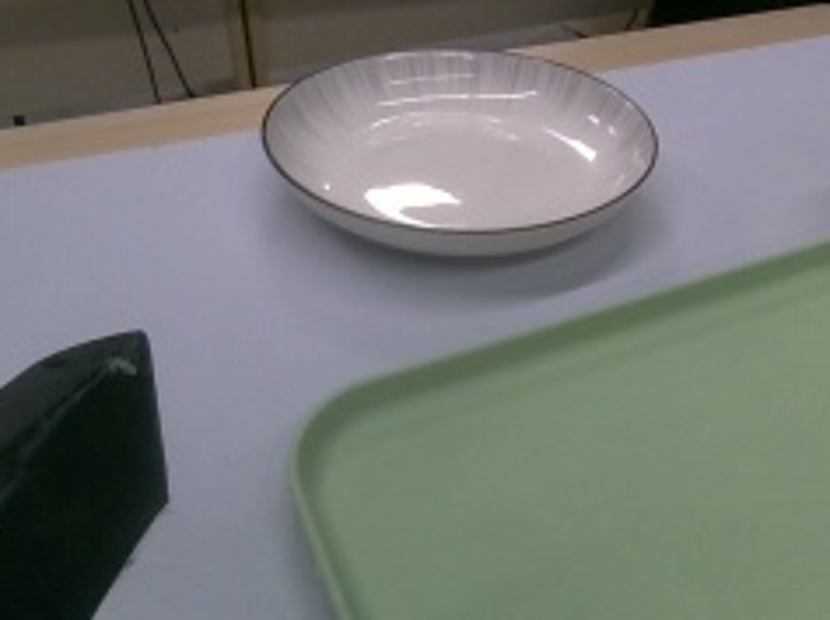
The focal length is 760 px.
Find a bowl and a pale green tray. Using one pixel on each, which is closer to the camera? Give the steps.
Bowl: pixel (457, 152), depth ≈ 38.1 cm
Pale green tray: pixel (618, 555), depth ≈ 20.9 cm
Comparison: 20.9 < 38.1
Closer: pale green tray
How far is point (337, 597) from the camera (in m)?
0.184
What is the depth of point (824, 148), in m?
0.406
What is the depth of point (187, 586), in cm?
20.1
